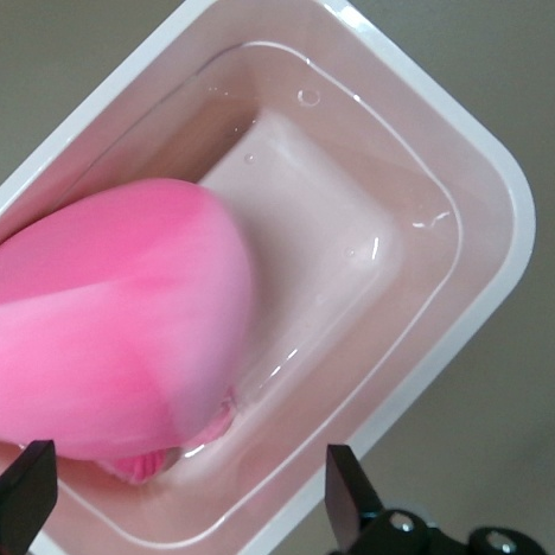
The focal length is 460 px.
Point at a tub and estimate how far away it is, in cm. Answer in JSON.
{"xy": [509, 202], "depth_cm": 24.6}
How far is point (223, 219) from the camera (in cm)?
28.6
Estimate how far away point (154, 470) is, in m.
0.343
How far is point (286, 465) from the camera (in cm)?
28.7
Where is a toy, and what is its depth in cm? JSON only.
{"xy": [93, 332], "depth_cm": 24.6}
